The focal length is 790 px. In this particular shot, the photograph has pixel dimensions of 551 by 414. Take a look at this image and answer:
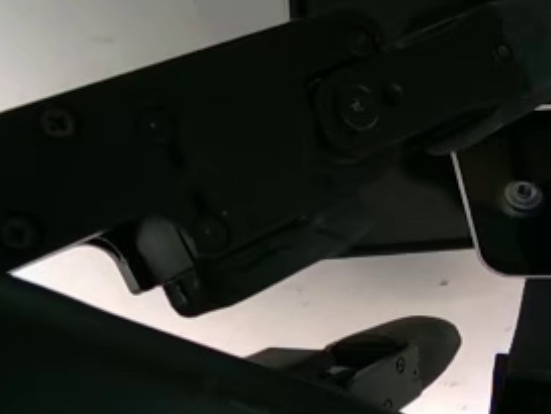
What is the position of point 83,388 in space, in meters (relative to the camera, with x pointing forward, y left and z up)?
(0.060, 0.014, -0.013)

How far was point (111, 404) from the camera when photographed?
0.061 metres

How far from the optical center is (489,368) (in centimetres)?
27.3

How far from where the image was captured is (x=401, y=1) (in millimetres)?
153

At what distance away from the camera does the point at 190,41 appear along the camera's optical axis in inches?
7.88

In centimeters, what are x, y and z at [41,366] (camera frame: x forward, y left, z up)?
(5.9, 1.6, -1.1)

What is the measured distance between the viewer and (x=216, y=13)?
19.6 cm

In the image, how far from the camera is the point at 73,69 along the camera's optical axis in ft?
0.672

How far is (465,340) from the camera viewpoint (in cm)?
26.5

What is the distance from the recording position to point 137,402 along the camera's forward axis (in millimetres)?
62

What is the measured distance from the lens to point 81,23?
19.8cm
